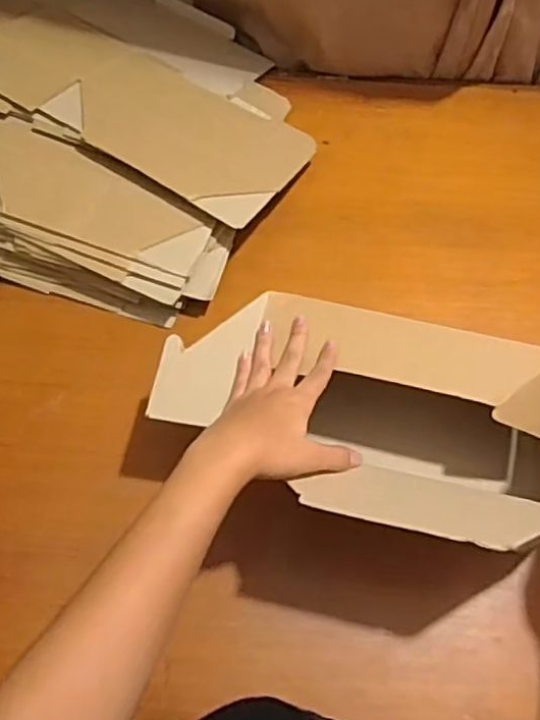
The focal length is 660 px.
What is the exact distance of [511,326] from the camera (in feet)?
2.21

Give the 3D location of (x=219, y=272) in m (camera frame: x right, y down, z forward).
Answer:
(-0.053, -0.092, 0.691)

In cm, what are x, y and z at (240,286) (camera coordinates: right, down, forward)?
(-3.1, -7.9, 70.5)

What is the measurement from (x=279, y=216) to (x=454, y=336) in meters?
0.27

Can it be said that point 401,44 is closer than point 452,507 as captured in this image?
No

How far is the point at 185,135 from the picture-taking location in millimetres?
732

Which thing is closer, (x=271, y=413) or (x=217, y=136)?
(x=271, y=413)

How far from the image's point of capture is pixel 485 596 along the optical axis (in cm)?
57.3

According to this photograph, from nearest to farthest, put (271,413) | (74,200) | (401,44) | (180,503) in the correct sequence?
1. (180,503)
2. (271,413)
3. (74,200)
4. (401,44)

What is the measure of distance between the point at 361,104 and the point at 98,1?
369mm

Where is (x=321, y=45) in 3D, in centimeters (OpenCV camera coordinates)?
(6.5, -39.9, 80.7)

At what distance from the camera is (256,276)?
71.2 centimetres

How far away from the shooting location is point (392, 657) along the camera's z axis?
0.56 m

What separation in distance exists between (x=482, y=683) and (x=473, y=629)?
3.9 cm

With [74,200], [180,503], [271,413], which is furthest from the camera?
[74,200]

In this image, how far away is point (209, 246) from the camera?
69.4 centimetres

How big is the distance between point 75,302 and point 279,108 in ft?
1.12

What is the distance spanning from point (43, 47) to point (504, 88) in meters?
0.59

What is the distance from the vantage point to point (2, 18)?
0.78 meters

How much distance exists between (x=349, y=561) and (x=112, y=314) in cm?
34.5

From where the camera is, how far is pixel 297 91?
2.761 ft

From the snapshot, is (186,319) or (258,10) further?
(258,10)

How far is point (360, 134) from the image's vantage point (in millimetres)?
809
